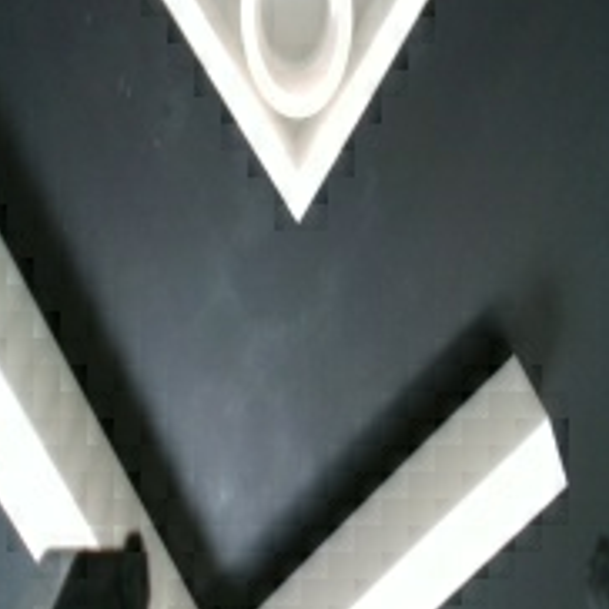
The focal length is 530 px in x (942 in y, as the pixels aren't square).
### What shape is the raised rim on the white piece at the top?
The raised rim is rounded, like a ring.

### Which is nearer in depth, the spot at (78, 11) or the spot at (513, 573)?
the spot at (78, 11)

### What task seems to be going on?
Possibly assembling white parts

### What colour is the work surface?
Dark grey

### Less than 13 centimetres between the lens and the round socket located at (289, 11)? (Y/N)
N

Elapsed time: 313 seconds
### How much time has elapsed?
313 seconds

